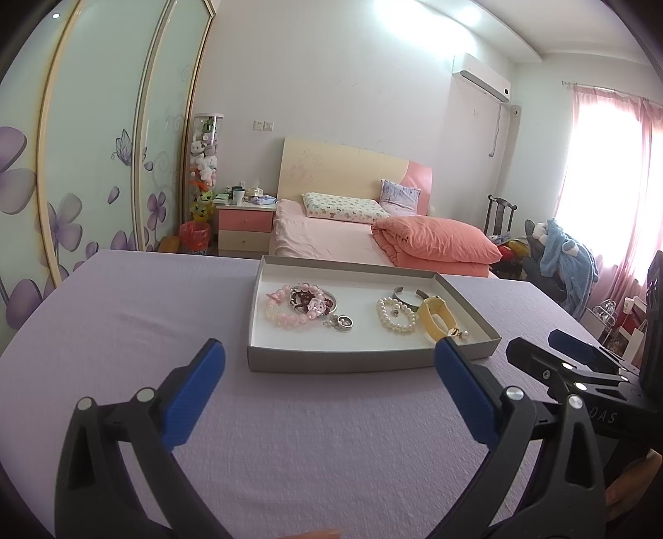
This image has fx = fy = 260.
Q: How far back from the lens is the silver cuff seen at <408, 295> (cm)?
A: 42.2 cm
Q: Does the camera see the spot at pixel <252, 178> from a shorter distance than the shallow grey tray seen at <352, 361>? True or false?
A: False
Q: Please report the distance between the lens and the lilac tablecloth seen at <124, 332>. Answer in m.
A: 0.222 m
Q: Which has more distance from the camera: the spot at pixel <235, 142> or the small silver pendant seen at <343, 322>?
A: The spot at pixel <235, 142>
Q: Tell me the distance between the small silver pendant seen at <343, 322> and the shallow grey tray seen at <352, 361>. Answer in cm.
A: 8.9 cm
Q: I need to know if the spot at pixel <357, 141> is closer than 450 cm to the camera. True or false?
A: True
